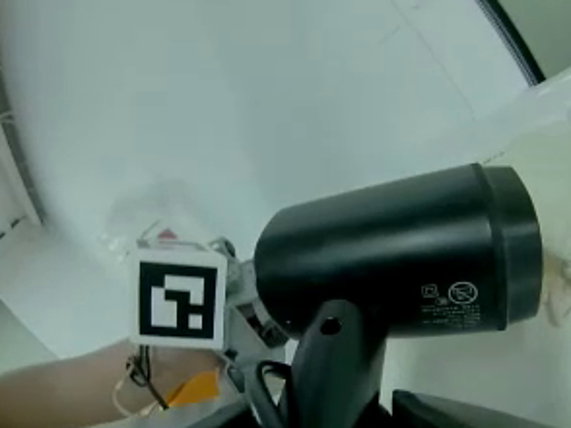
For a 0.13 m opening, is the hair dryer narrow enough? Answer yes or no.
yes

